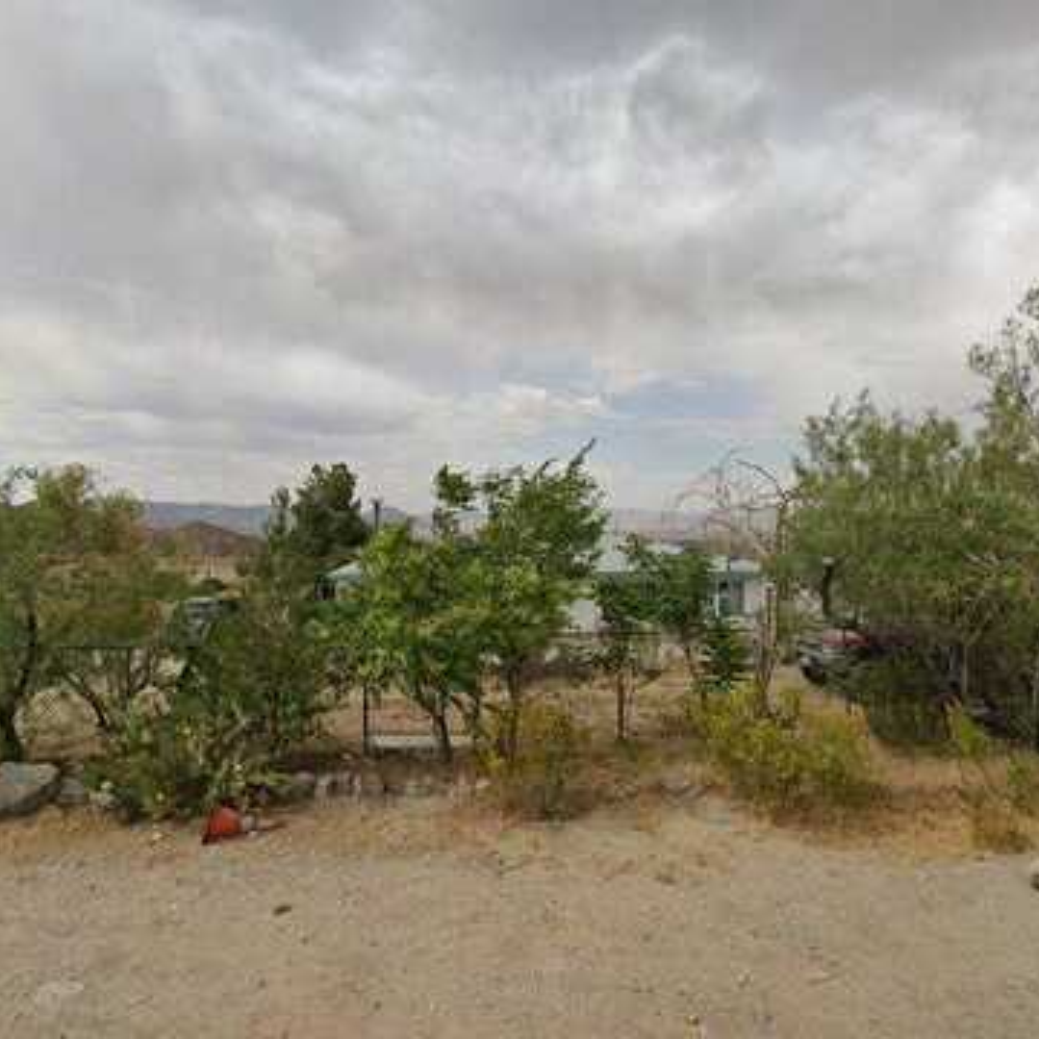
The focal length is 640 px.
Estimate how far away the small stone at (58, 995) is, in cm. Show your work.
Edge pixels: (32, 998), (84, 988)
Physical size ≈ 26.5 cm
Apparent size = √((84 - 32)² + (998 - 988)²) = 53 px
Distance from the camera = focal length · physical size / apparent size = 640 · 26.5 / 53 = 320.0 cm
